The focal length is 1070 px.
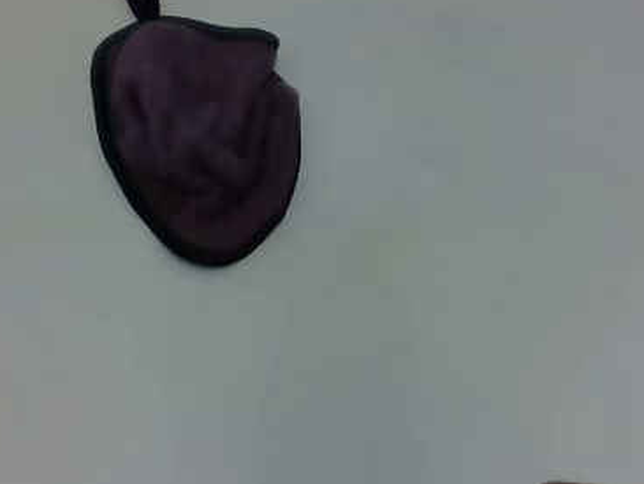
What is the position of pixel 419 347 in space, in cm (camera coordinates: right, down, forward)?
(4.9, 5.4, 54.4)

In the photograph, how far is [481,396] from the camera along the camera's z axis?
1.752 ft

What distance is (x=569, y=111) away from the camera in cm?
63.8

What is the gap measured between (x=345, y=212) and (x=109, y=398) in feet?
0.538

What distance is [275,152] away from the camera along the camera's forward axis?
58.2 cm

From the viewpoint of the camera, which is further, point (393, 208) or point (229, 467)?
point (393, 208)

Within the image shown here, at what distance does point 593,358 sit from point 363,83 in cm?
20.6

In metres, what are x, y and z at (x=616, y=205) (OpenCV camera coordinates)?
(0.162, -0.020, 0.606)

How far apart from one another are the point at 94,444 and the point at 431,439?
16.2cm

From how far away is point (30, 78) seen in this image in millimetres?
608

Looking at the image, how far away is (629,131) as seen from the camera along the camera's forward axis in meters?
0.634

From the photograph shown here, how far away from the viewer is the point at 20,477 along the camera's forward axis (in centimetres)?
48.7

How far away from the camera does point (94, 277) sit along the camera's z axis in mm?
545

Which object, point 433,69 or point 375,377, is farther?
point 433,69

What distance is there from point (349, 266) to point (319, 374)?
6.5cm

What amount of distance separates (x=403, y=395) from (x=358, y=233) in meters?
0.095

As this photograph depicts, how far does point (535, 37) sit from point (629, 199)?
0.123 meters

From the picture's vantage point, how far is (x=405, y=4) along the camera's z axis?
0.670m

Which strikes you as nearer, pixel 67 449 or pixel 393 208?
pixel 67 449

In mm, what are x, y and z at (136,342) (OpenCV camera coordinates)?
(-93, 50, 529)

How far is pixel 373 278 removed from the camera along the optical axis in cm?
56.3
